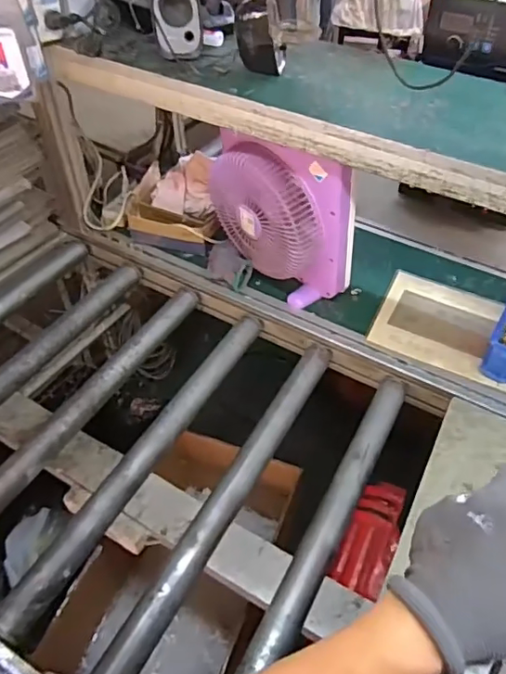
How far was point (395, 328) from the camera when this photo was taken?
39.49 inches

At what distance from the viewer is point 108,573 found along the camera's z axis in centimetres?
124.8

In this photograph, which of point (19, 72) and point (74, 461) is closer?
point (19, 72)

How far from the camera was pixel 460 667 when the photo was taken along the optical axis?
30.7 cm

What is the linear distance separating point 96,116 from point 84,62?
18.80 inches

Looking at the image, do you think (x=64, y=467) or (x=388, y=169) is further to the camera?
(x=64, y=467)

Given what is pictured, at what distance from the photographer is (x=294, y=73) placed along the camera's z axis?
836 millimetres

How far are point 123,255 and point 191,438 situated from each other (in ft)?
1.473

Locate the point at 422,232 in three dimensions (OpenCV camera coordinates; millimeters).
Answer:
(412, -254, 1242)

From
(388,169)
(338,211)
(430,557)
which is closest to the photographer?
(430,557)

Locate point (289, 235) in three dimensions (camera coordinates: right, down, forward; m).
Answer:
(0.062, -0.174, 0.886)

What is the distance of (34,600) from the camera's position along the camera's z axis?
2.494ft

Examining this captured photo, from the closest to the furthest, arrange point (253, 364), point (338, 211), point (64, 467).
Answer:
1. point (338, 211)
2. point (64, 467)
3. point (253, 364)

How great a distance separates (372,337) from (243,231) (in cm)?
31.4

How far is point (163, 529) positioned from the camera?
103.0 cm

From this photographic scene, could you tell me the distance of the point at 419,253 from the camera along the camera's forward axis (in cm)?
109.9

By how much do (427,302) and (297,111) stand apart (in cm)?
46.7

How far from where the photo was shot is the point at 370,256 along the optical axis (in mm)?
1164

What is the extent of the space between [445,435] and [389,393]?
11.0cm

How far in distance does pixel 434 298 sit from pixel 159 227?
594 mm

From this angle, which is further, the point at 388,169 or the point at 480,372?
the point at 480,372

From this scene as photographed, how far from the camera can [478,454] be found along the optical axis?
0.801 m

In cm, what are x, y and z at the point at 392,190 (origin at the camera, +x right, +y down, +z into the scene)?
(34.6, -36.4, 126.8)
